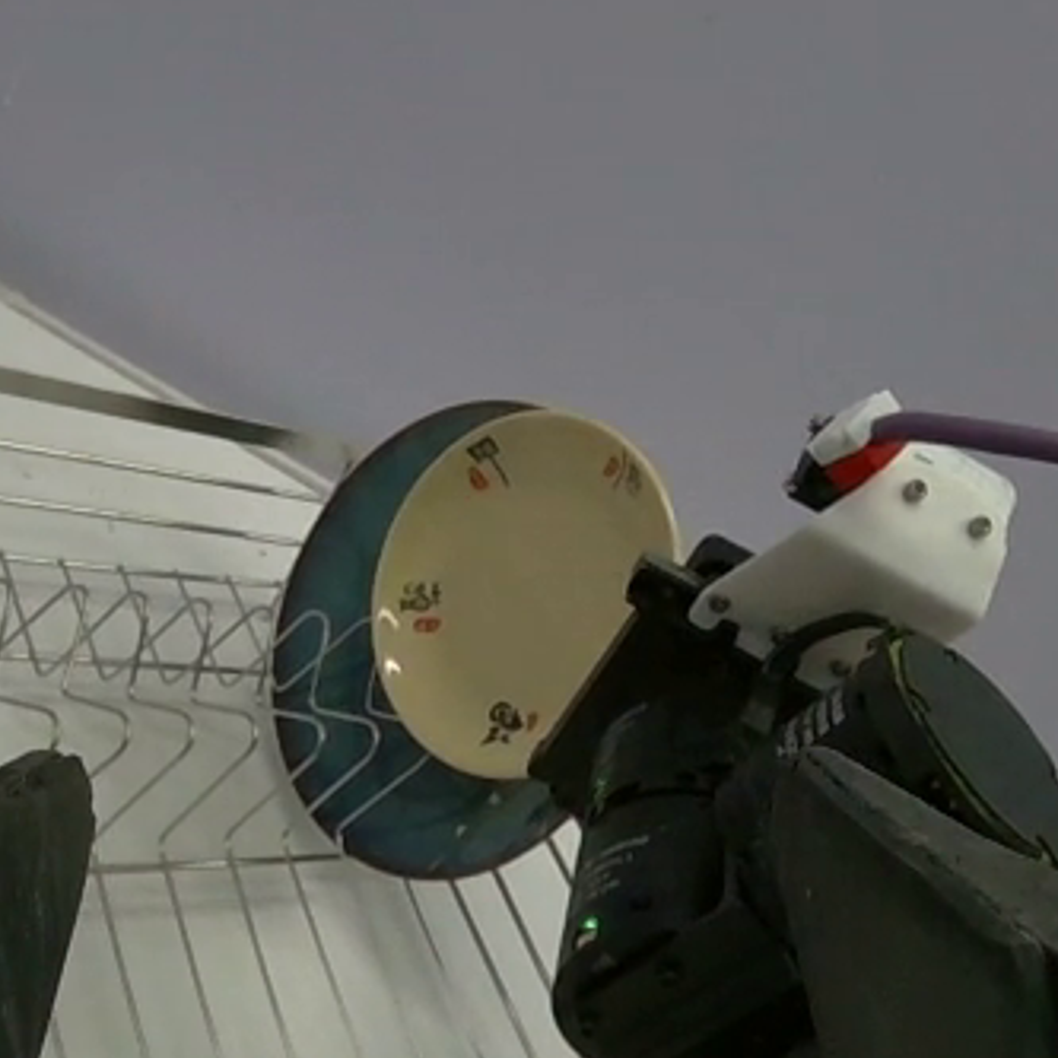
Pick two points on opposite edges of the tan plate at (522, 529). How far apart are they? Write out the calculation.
Real size ≈ 14.9 cm
Opposite edges: (404, 723), (609, 429)
Size in the image = √((609 − 404)² + (723 − 429)²) = 358 px
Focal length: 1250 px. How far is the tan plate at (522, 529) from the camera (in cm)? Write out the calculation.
Depth = focal length × real size / size in the image = 1250 × 14.9 / 358 = 52.0 cm
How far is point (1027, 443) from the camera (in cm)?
32.5
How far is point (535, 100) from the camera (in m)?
0.670
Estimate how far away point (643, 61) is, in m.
0.652
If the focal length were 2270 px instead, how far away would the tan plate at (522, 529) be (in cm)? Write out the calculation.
Depth = focal length × real size / size in the image = 2270 × 14.9 / 358 = 94.5 cm
